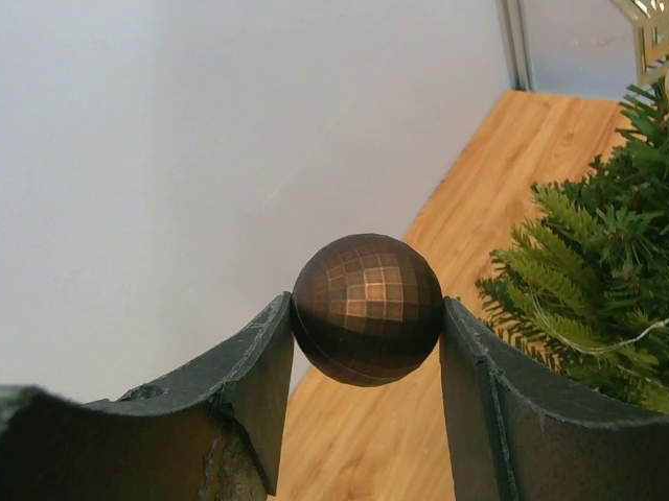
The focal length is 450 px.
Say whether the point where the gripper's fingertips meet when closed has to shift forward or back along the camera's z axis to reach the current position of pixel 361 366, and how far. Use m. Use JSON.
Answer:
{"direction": "back", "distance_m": 0.024}

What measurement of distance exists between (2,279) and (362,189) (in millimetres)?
393

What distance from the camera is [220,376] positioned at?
0.086 meters

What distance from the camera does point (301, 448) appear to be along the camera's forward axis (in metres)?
0.576

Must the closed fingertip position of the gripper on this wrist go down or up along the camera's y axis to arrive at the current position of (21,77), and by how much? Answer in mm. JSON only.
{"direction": "up", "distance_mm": 140}

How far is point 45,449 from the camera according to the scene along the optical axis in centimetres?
3.7

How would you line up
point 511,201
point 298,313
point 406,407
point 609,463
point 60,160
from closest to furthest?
point 609,463 → point 298,313 → point 60,160 → point 406,407 → point 511,201

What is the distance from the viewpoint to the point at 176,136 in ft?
1.375

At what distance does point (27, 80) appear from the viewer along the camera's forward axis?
0.337m

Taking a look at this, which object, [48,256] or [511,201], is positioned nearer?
[48,256]

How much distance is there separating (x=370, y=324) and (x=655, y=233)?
12.9 cm

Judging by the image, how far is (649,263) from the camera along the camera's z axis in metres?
0.165

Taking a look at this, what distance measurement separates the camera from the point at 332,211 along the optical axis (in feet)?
1.907

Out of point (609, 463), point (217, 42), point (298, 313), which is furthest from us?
point (217, 42)

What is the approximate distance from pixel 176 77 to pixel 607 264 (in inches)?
14.65

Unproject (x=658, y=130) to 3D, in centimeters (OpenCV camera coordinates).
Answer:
(12.8, -4.7, 16.7)

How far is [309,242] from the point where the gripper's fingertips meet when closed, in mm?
424

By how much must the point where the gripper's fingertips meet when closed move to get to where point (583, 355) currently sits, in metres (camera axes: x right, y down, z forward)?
(0.104, 0.030, 0.049)

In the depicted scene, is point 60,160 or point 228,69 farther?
point 228,69

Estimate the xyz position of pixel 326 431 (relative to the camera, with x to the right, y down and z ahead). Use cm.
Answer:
(-0.9, 23.1, 57.4)

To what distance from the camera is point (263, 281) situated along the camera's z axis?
53.8 cm

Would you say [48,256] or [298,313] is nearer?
[298,313]

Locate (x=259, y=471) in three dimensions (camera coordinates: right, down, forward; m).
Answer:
(-0.015, 0.045, 0.093)

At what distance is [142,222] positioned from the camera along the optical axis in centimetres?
42.1

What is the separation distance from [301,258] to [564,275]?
403 millimetres

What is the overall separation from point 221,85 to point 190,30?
0.051 metres

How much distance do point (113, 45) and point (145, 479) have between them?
39.3cm
